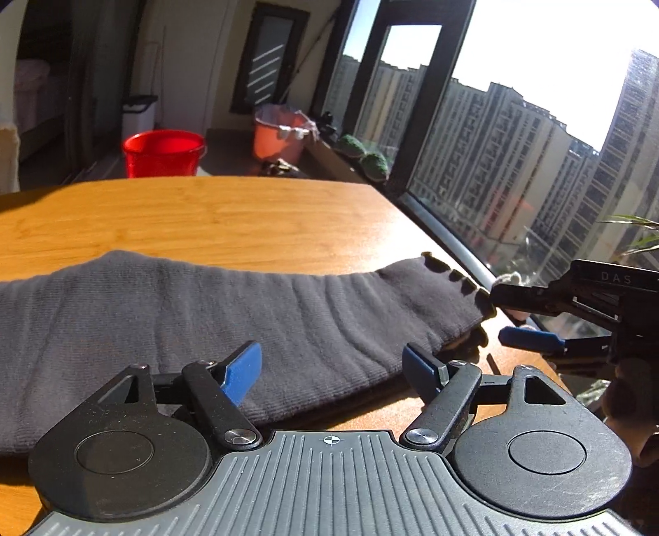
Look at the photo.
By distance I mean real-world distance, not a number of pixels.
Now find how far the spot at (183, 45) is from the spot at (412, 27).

~1.558 m

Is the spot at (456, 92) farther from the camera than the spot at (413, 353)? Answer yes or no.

yes

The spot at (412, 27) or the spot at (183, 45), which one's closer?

the spot at (412, 27)

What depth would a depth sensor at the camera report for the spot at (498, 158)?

~1.082 m

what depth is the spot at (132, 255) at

~0.174 m

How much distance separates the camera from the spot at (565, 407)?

~0.060 m

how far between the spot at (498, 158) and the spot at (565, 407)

~1.294 m

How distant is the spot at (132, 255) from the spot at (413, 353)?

~0.183 m

